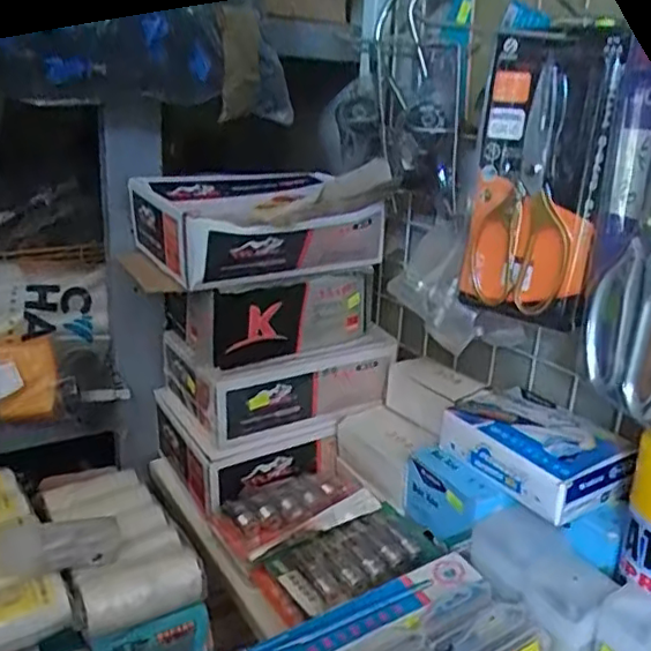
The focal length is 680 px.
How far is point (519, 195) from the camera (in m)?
0.562
